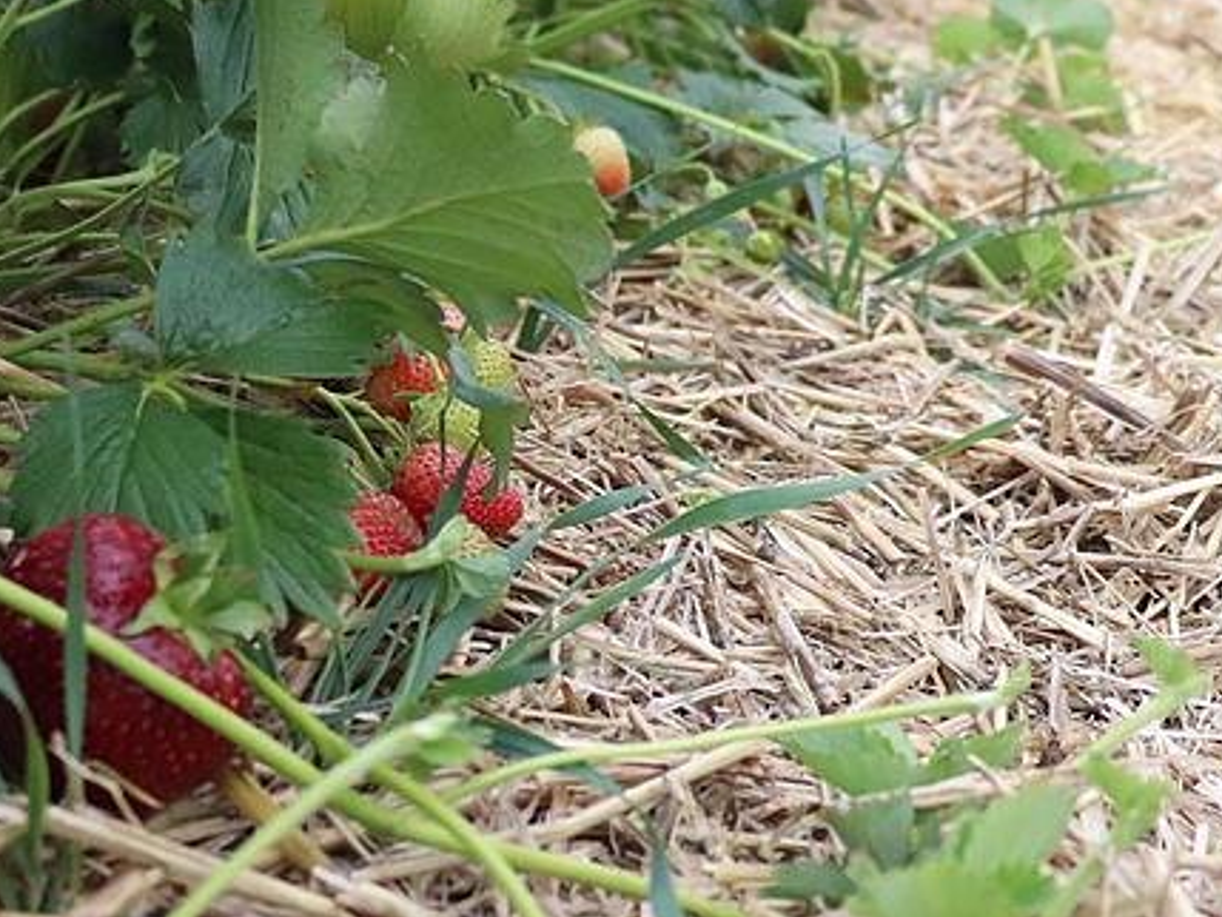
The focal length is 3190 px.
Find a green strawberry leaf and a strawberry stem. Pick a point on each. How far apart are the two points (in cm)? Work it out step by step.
Green strawberry leaf: pixel (197, 485), depth ≈ 57.2 cm
Strawberry stem: pixel (727, 736), depth ≈ 57.2 cm
Gap in the image plane ≈ 10.5 cm
Depth gap = 57.2 - 57.2 = 0.0 cm
Distance = sqrt(gap in the image plane^2 + depth gap^2) = sqrt(10.5^2 + 0.0^2) = 10.5 cm
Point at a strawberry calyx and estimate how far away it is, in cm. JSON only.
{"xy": [200, 602], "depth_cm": 53.9}
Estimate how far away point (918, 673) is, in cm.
67.3
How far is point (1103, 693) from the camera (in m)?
0.68
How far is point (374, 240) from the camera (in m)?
0.59
